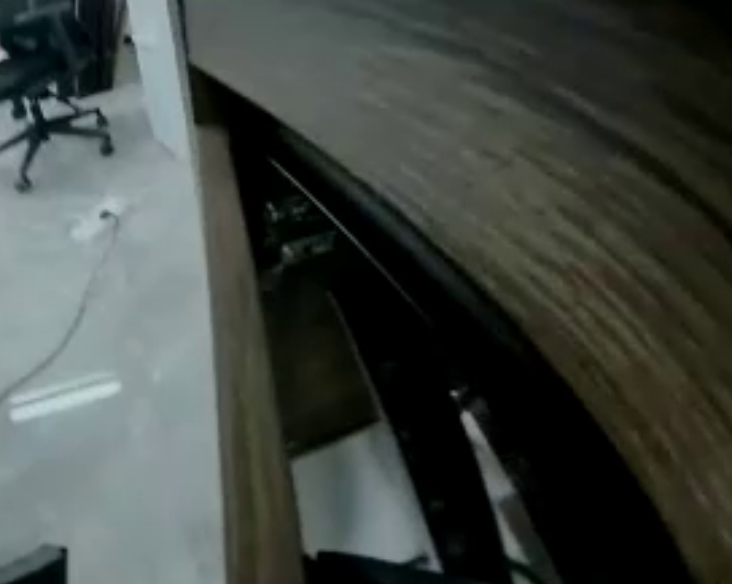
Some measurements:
> How far off is point 4,520 from whoever took this picture, in m? Return JSON.
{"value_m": 0.457}
> I'd like the distance from the camera to point 203,458. (Unit: m) Return JSON.
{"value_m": 0.666}
> From this vantage point, how far off is point 157,267, in m? Return JSON.
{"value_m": 0.987}
> How far off is point 203,458 from point 17,421, in m? Return JSON.
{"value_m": 0.426}
> Is point 141,235 further away from the camera than point 17,421? Return JSON.
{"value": true}
> What's the distance to point 74,224 from the camera position, in m? Return JSON.
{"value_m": 1.063}
> please estimate depth for point 25,396
(Unit: m) Return JSON.
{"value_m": 0.638}
